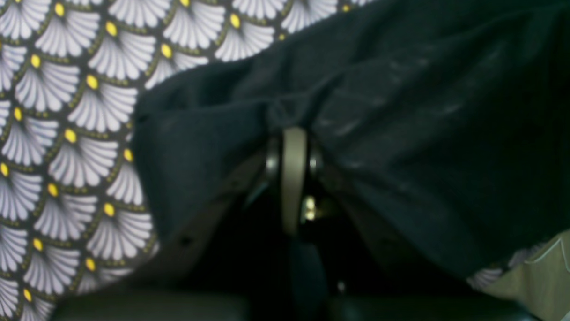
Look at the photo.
lens-to-spot at pixel (136, 40) distance: 5.1 inches
distance from the spot at pixel (152, 5) to the spot at pixel (38, 12): 2.2 inches
range to the spot at pixel (135, 22): 5.1 inches
